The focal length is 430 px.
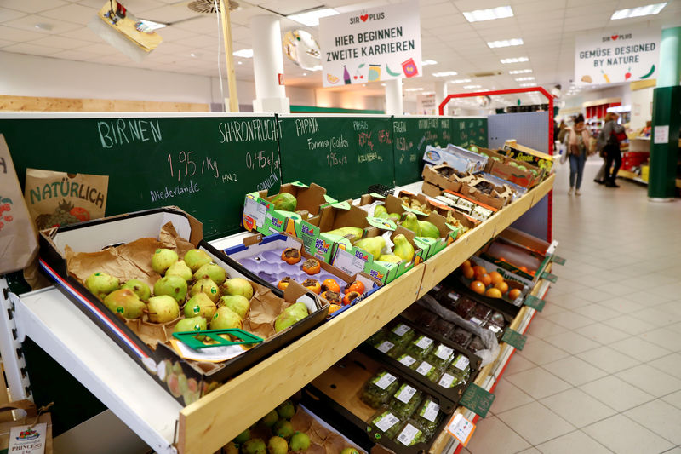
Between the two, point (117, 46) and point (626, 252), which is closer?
point (117, 46)

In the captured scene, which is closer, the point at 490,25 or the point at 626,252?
the point at 626,252

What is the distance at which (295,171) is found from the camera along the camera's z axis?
2297 mm

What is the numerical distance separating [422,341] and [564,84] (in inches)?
883

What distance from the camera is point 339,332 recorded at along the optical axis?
4.05ft

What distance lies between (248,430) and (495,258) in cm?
281

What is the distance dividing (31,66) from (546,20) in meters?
10.9

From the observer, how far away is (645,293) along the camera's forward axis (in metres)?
4.03

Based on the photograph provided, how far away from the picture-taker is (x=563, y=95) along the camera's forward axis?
92.9ft

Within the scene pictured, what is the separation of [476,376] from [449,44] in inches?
371

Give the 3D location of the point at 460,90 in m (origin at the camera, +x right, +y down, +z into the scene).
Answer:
(5.99, -6.77, 21.20)

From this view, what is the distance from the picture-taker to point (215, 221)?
1877 millimetres

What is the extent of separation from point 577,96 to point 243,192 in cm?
3241

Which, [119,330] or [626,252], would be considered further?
[626,252]

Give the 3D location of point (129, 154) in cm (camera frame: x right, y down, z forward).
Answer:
(-76, -26, 153)

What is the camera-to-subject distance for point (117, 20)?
240 centimetres

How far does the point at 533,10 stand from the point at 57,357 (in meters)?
8.65

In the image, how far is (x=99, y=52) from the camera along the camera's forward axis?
9328 millimetres

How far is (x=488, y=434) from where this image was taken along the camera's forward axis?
2.33 meters

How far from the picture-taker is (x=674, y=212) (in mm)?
7371

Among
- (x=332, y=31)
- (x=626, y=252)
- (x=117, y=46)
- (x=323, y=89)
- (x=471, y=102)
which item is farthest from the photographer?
(x=471, y=102)

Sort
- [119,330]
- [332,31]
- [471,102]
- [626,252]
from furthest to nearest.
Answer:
1. [471,102]
2. [626,252]
3. [332,31]
4. [119,330]

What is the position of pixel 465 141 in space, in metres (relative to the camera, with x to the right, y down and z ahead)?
(1.42, -0.97, 4.84)
